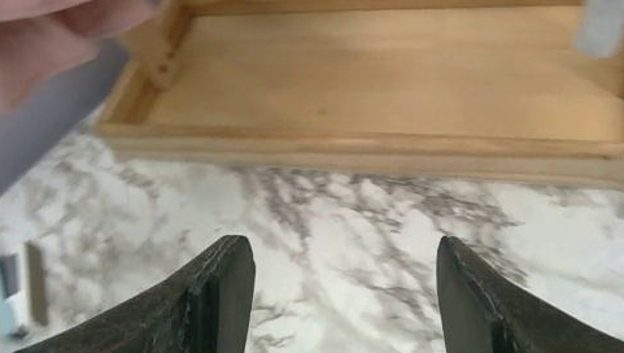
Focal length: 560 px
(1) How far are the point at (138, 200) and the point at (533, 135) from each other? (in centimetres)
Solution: approx. 42.4 cm
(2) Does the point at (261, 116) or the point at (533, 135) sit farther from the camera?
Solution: the point at (261, 116)
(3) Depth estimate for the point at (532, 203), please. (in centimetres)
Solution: approx. 48.9 cm
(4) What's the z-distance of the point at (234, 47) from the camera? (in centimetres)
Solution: approx. 71.2 cm
